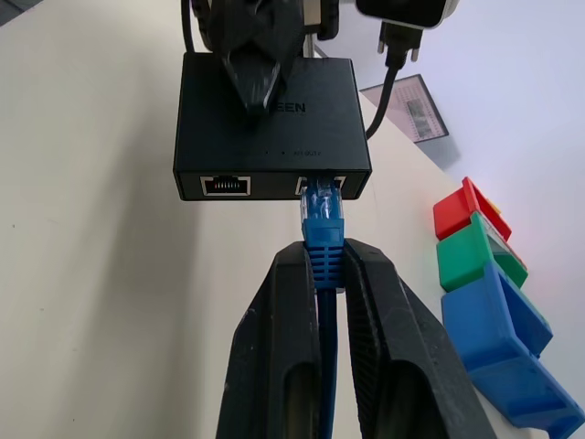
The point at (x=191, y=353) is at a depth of eight inches.
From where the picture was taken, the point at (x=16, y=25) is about nine inches away.
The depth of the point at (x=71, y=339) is six inches.
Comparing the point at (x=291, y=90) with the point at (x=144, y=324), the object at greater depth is the point at (x=144, y=324).
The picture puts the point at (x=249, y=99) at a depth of four inches.
